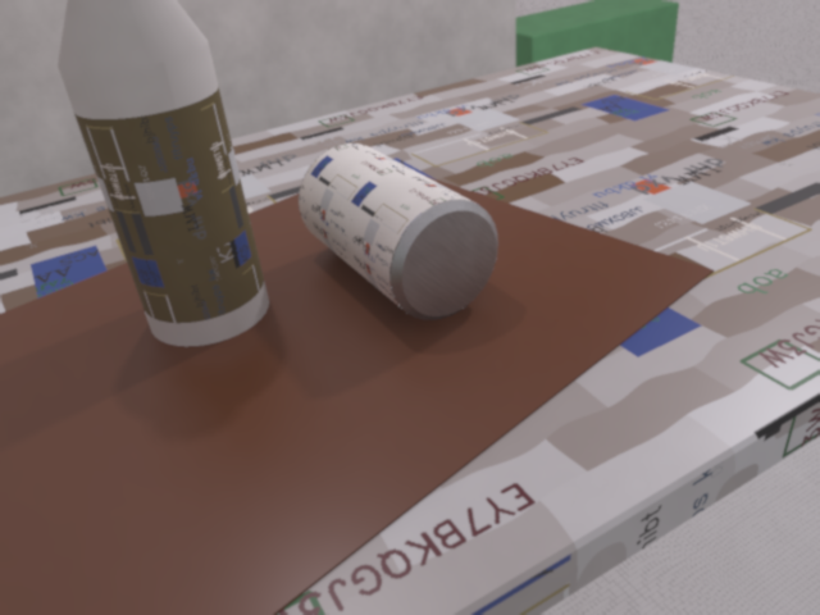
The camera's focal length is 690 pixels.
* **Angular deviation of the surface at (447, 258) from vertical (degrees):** 0
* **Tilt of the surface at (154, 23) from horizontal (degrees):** 63
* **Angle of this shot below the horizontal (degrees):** 33
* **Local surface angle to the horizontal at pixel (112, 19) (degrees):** 63
